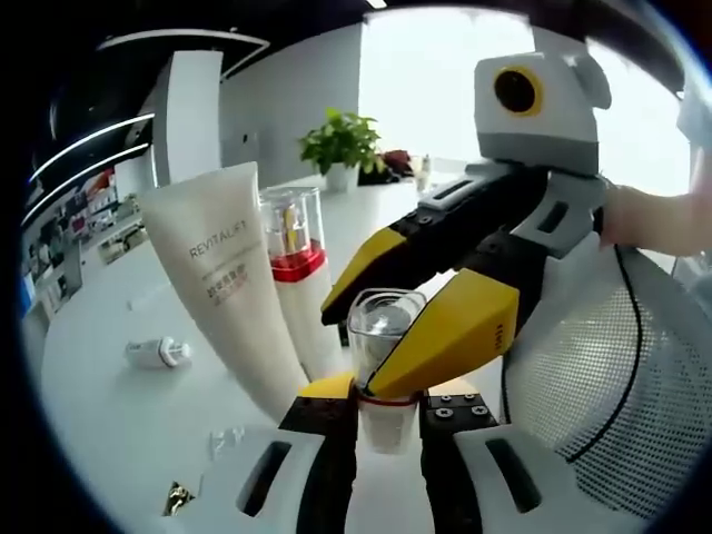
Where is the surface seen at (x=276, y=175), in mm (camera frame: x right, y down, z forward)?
(-1224, -1163, 2421)

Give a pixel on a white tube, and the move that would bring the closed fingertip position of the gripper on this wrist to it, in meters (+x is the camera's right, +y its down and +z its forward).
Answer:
(228, 278), offset (-0.061, -0.048, -0.040)

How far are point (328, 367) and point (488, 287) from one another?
0.501 ft

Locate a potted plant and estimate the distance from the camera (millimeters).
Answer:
(339, 139), 806 millimeters

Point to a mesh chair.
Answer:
[606,367]

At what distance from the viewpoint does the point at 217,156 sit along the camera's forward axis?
1.964 m

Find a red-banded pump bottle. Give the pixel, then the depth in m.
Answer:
(295, 267), 0.128 m

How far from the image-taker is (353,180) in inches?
36.67

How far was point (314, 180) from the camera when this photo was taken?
1253 millimetres

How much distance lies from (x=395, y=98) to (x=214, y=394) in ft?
7.875

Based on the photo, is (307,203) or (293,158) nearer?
(307,203)

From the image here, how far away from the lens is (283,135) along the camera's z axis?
7.091 ft

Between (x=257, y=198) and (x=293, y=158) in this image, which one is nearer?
(x=257, y=198)

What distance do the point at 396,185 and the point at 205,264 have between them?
1.083m

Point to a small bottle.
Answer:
[384, 334]

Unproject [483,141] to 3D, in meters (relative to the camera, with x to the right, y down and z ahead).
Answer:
(0.061, -0.077, 0.113)

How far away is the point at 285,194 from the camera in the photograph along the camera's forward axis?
0.124 meters

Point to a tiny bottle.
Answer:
(151, 353)

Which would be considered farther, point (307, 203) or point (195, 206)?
point (307, 203)

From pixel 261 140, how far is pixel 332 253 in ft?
8.923

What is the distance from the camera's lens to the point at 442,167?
73.99 inches

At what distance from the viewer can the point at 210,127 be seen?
170.0 cm

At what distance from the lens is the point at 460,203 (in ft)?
0.339
